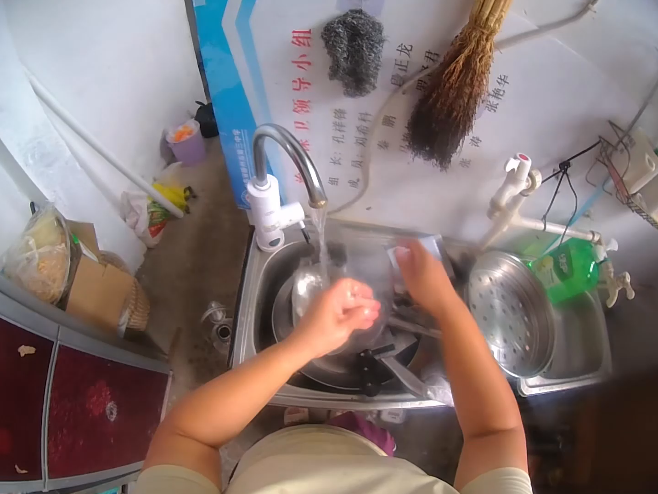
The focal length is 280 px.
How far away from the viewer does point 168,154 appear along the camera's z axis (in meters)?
1.757

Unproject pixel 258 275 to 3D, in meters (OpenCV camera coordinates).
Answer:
(-0.141, 0.056, 0.551)

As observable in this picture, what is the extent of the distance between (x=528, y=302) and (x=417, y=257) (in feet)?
1.340

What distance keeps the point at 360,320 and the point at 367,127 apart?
0.291m

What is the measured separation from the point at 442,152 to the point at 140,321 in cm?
146.2

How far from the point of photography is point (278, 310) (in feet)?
1.934

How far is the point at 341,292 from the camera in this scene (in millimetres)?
345

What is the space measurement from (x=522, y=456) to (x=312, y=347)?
31.1cm

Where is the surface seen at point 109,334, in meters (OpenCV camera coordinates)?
(-0.831, 0.316, 0.794)

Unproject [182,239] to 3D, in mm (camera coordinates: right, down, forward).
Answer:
(-874, -56, 1533)

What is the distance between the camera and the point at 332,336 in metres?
0.322

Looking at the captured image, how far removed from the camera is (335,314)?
0.329 metres

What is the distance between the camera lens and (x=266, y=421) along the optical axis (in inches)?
42.71

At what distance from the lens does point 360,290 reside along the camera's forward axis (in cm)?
37.0

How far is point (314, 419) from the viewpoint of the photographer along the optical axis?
43.24 inches

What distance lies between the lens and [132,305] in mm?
1059
